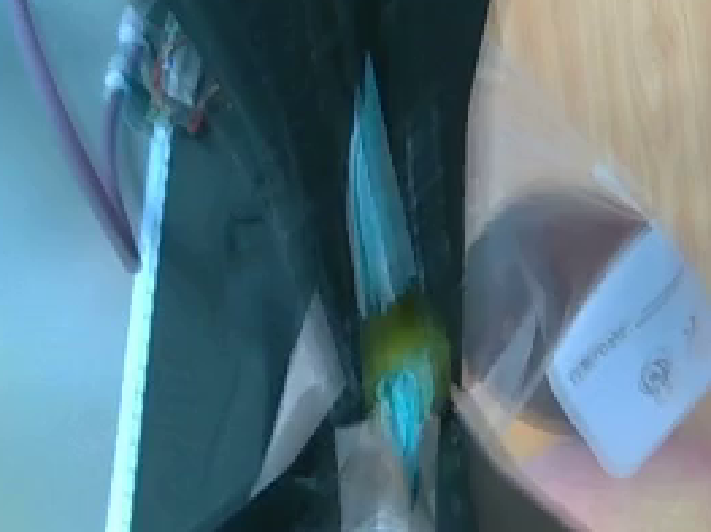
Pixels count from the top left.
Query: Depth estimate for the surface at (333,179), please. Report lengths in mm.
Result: Roughly 107 millimetres from the viewpoint.
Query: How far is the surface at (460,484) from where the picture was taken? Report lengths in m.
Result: It's about 0.106 metres away.
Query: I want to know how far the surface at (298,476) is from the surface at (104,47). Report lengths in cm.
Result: ~45.7 centimetres
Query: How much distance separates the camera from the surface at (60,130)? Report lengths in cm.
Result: Around 51.4 centimetres.
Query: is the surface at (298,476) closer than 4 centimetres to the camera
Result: Nope
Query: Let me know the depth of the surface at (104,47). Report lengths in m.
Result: 0.530 metres, roughly.
